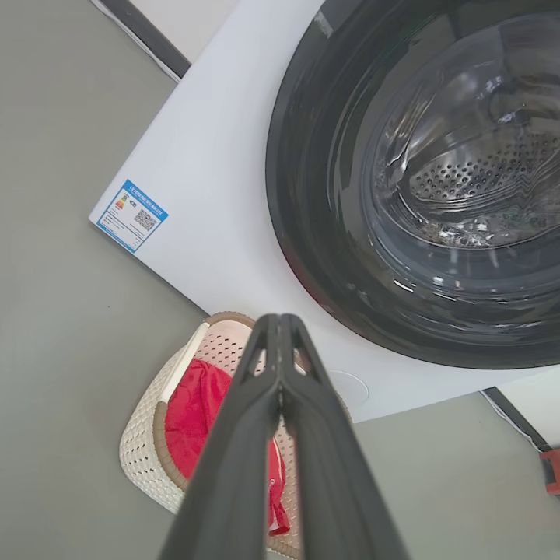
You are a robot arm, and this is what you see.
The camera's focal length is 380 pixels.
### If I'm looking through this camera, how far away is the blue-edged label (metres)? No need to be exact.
0.55 m

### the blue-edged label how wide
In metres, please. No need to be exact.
0.07 m

